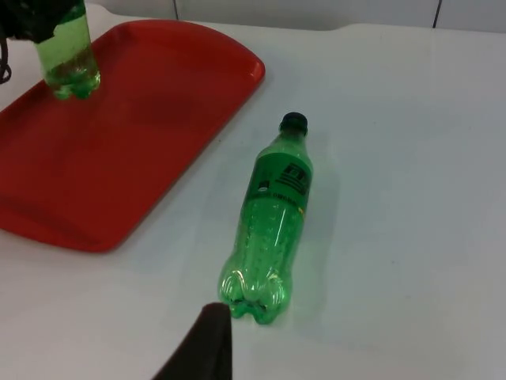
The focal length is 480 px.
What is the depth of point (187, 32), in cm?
67.8
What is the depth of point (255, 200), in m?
0.439
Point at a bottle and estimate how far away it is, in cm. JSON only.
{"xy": [255, 279], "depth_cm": 40.0}
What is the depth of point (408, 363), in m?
0.395
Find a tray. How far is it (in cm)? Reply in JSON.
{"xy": [88, 165], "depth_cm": 55.3}
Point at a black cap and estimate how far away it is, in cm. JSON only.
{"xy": [294, 120], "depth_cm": 53.0}
